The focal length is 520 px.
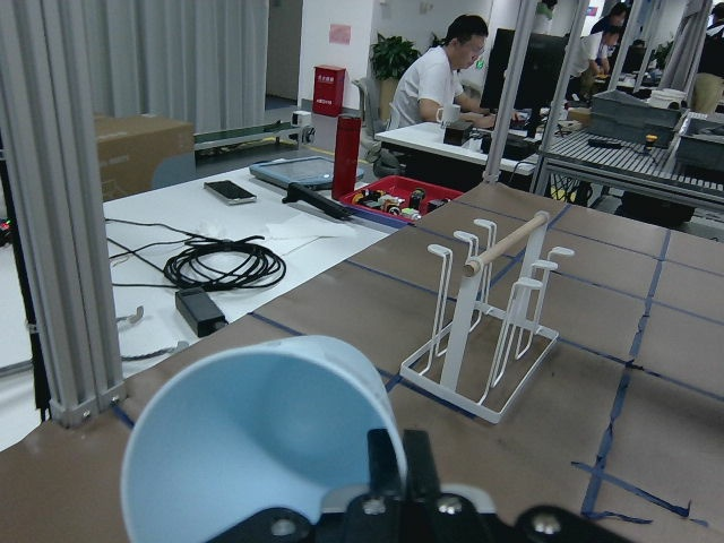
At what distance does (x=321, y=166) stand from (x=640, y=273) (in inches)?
36.64

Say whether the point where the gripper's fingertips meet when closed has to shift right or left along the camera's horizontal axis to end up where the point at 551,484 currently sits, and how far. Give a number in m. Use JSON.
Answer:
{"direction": "right", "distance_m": 0.171}

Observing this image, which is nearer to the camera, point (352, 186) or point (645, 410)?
point (645, 410)

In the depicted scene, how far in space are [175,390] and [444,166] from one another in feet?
6.877

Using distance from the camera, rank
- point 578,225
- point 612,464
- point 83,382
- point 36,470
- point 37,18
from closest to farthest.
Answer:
point 37,18 → point 36,470 → point 83,382 → point 612,464 → point 578,225

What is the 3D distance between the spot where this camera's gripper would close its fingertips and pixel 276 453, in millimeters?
71

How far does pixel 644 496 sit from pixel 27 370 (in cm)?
72.5

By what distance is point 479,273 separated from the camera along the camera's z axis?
1.775 feet

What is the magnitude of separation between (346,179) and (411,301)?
2.136 feet

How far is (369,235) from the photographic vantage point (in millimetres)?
1238

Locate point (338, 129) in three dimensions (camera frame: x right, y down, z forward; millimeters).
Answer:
(-66, -368, 1339)

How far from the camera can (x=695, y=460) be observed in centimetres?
56.6

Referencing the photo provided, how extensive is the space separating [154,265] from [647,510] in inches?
34.32

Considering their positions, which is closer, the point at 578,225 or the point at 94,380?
the point at 94,380

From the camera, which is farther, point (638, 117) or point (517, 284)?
point (638, 117)

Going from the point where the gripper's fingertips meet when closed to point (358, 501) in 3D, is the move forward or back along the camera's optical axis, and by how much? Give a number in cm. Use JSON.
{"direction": "back", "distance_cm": 4.5}

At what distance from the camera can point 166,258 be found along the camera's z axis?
1029mm

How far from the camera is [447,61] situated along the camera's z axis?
2.655m

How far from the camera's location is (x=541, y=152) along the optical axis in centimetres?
194.0

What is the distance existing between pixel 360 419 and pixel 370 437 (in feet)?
0.195

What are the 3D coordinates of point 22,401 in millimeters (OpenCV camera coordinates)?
(-423, 157, 645)

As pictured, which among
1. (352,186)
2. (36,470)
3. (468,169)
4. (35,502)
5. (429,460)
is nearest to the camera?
(429,460)

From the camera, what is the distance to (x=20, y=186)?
40.6 centimetres

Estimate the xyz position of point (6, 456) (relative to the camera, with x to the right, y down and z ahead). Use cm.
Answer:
(-32.6, 16.6, 47.5)

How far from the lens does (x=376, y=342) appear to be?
710 mm

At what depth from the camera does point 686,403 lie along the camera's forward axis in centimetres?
65.8

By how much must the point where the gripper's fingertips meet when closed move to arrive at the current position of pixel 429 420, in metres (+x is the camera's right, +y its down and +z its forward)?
(0.059, 0.105, 0.422)
